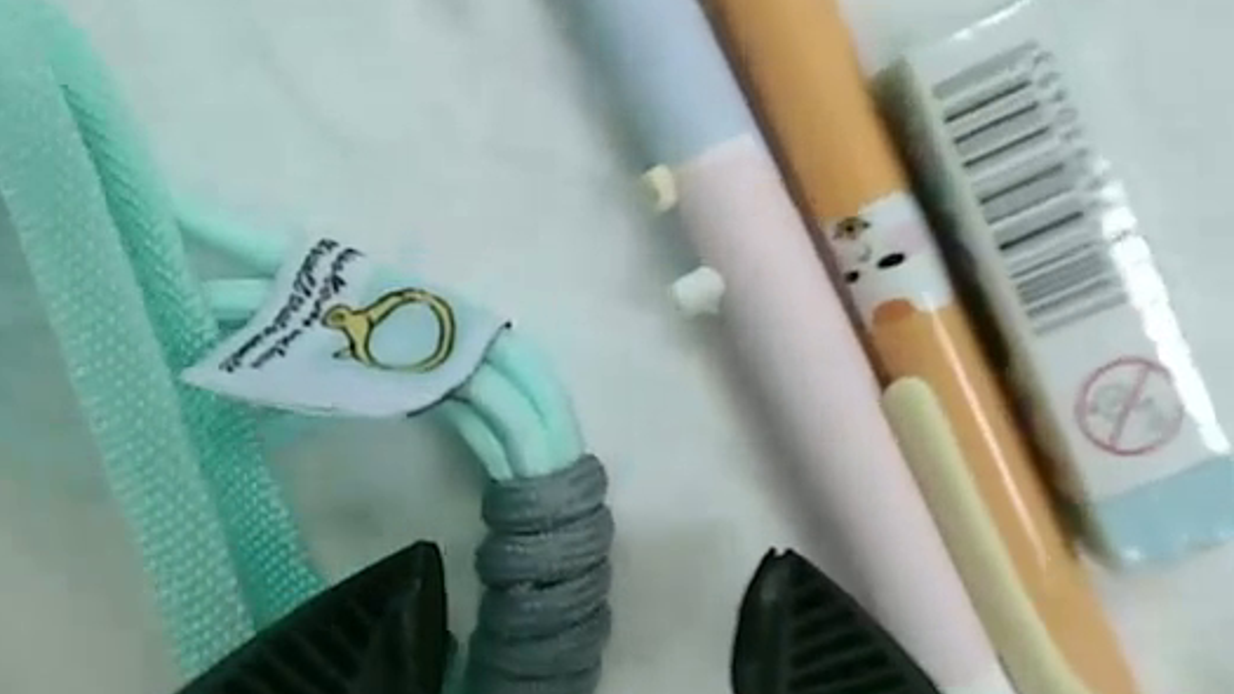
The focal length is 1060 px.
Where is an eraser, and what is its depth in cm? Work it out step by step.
Pixel: (1058, 288)
Edges: (955, 31), (1182, 556)
Size in the image = √((1182 − 955)² + (556 − 31)²) = 572 px
Real size ≈ 6.3 cm
Distance = focal length × real size ÷ size in the image = 1060 × 6.3 ÷ 572 = 11.7 cm
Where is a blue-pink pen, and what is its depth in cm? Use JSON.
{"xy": [673, 147], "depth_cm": 12.7}
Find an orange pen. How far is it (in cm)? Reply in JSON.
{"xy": [835, 194], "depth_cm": 12.5}
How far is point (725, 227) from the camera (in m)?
0.127
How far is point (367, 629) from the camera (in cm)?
11.4
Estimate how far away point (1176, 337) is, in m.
0.115
